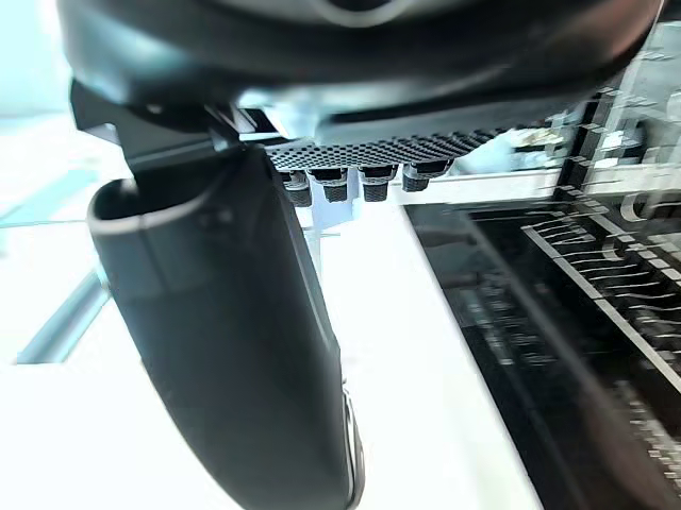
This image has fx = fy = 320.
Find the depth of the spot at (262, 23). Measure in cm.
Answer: about 3.9 cm
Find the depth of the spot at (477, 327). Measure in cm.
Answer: about 36.0 cm
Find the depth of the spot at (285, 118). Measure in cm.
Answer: about 5.3 cm
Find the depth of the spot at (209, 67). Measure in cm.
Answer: about 4.1 cm
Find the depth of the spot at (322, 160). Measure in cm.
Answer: about 8.7 cm
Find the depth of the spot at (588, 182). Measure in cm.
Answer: about 54.4 cm
